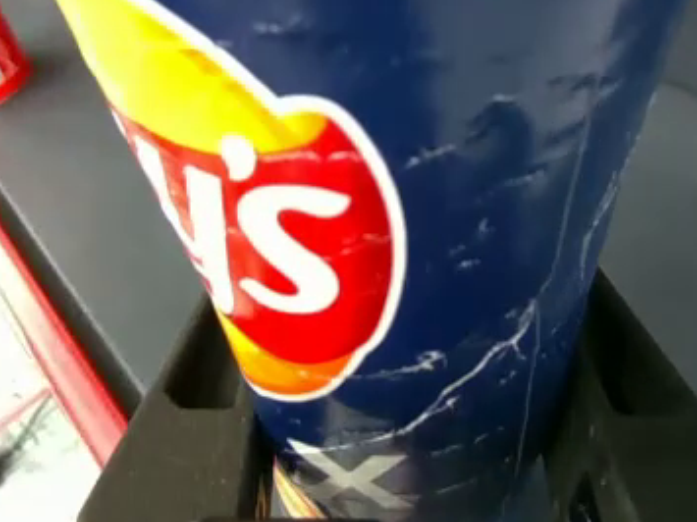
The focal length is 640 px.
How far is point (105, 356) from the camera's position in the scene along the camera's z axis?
261mm

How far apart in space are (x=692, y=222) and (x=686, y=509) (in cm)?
22.5

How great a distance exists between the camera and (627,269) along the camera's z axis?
0.838 feet

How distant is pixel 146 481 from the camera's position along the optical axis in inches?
3.09

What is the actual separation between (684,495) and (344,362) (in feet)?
0.136

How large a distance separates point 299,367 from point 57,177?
0.303 metres

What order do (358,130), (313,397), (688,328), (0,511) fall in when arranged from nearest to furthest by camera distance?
(358,130) < (313,397) < (688,328) < (0,511)

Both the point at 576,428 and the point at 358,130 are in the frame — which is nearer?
the point at 358,130

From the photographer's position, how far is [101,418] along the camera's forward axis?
24.4 cm

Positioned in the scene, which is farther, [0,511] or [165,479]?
[0,511]

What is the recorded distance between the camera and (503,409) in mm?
80

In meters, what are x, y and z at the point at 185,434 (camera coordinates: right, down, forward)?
(-0.021, 0.022, 0.084)

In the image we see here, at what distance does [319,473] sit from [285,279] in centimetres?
3.8

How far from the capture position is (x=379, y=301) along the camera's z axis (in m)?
0.062

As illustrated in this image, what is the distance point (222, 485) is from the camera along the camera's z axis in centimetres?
7.8

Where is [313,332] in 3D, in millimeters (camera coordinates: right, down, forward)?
(-3, 7, 66)

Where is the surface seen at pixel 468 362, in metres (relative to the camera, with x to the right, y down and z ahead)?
(0.013, 0.011, 0.071)

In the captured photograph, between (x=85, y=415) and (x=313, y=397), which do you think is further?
(x=85, y=415)

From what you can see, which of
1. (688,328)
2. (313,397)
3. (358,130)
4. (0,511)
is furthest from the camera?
(0,511)

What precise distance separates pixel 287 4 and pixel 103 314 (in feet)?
0.818

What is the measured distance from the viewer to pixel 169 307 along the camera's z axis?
0.267 m

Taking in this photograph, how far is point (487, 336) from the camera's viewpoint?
6.9cm

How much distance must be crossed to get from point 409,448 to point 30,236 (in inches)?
11.21
